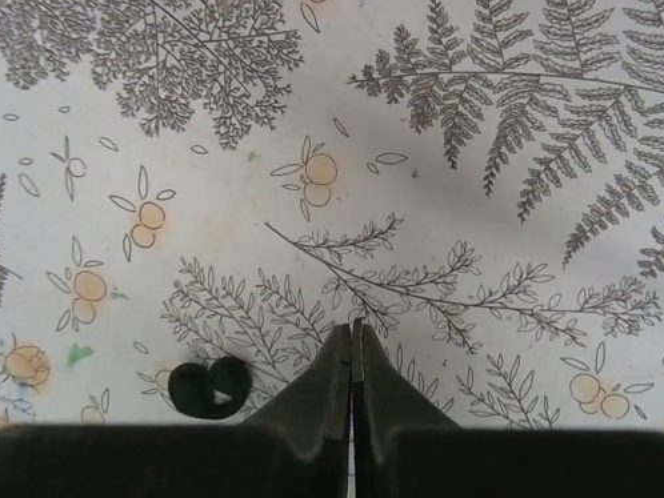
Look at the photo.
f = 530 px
**Question:** Checking: how far is point x=300, y=201 from my camera right now, in cm? Just the number.
**Answer:** 16.7

**Question:** Which has more distance from the camera: point x=651, y=328 or point x=46, y=200?
**Answer:** point x=46, y=200

**Question:** what is distance of point x=310, y=192 to the camera
(in cm) Just the number.
**Answer:** 16.6

**Question:** Range to point x=611, y=288, in cm? Just the number.
**Answer:** 14.8

**Question:** How far is point x=76, y=119 away from point x=611, y=288, in cm? Just the number.
**Answer:** 17.9

